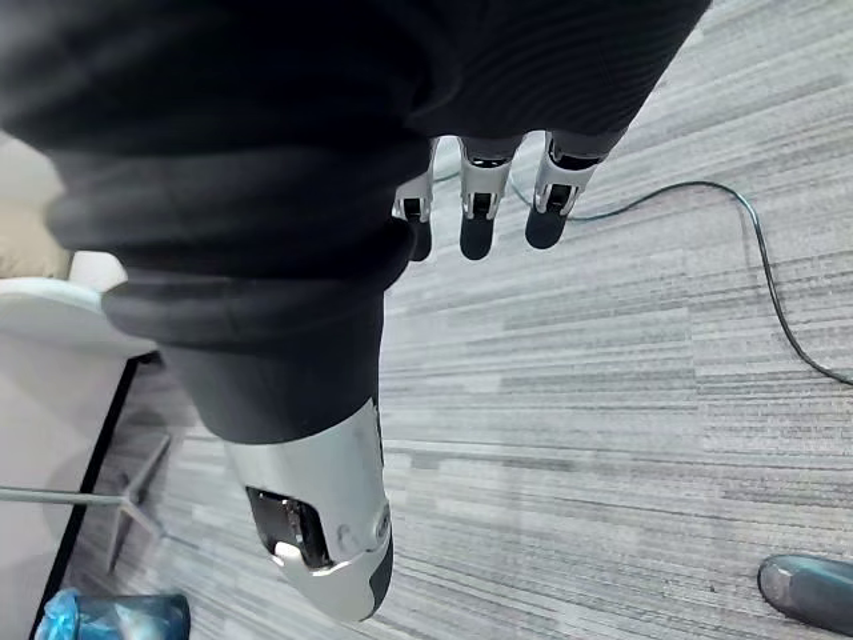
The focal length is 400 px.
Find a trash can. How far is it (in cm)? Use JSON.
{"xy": [75, 616], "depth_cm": 98.8}
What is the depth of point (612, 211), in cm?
72.5
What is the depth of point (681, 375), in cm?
56.9
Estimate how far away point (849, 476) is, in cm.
43.4
